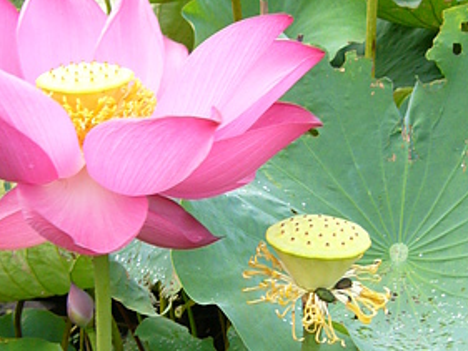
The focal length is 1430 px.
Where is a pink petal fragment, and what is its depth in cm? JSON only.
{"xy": [5, 123], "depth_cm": 69.4}
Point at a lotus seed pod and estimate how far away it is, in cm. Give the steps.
Location: (317, 248)
Edges: (268, 243), (367, 248)
Apparent size = sqrt((367 - 268)^2 + (248 - 243)^2) = 99 px
True size: about 5.2 cm
Distance = focal length * true size / apparent size = 1430 * 5.2 / 99 = 75.1 cm
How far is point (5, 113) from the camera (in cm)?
69.9
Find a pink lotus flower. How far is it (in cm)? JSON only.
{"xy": [109, 115], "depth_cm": 78.3}
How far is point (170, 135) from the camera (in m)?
0.701
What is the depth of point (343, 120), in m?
1.120
